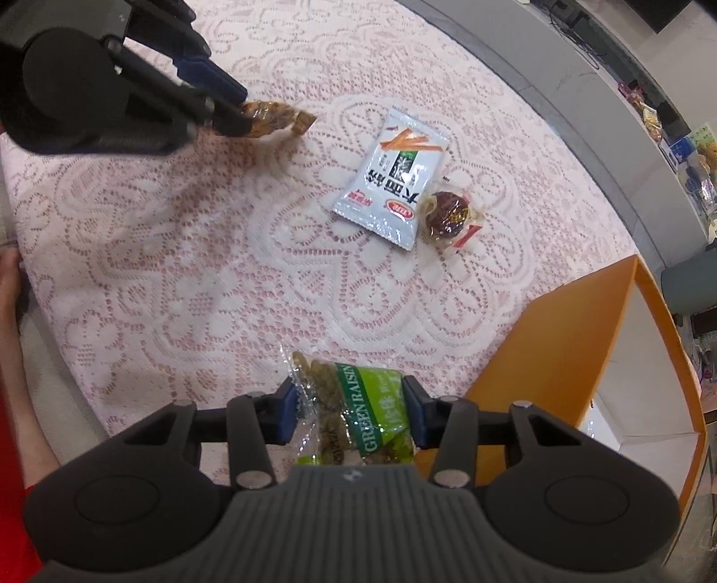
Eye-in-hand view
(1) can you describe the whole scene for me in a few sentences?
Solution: a black gripper is reaching over a table with a white and pink lace-patterned cloth, holding a small packet. another gripper at the top left has a shiny brownish wrapper, and a couple of small wrapped snacks lie on the cloth. an open orange box with a white inside sits on the right.
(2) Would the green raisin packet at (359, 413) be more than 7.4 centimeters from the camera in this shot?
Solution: yes
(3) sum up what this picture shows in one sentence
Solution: two black grippers are handling small packaged snacks over a lace-covered table next to an open orange box.
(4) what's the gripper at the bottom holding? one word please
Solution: raisins
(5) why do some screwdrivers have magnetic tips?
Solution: a magnetic tip holds steel screws in place so they're easier to start and less likely to drop.
